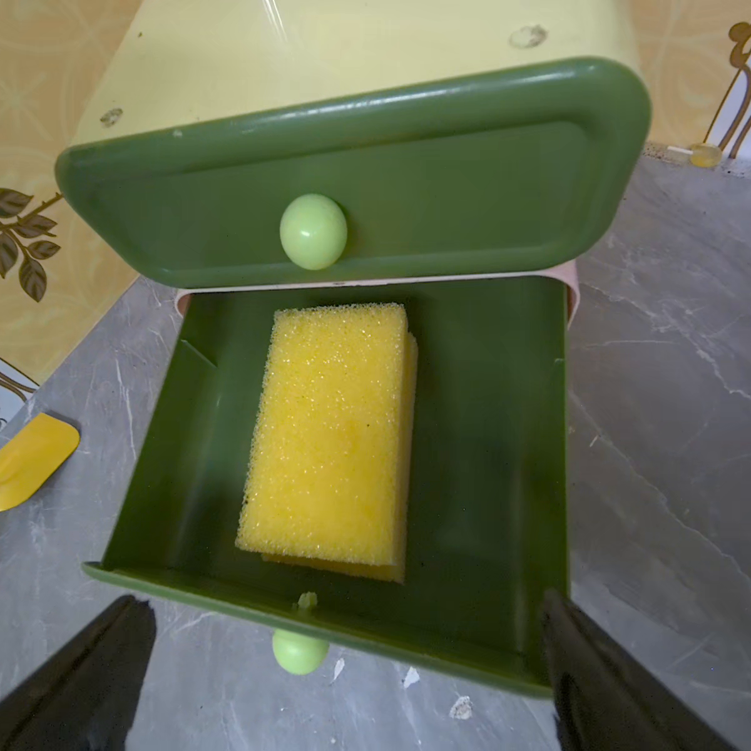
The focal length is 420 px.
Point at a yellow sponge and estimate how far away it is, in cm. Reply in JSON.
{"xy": [330, 435], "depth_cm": 19.8}
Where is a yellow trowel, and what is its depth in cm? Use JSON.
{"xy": [24, 464], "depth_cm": 36.2}
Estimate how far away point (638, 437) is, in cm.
27.2
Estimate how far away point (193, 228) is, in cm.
16.6
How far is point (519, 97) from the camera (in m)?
0.111
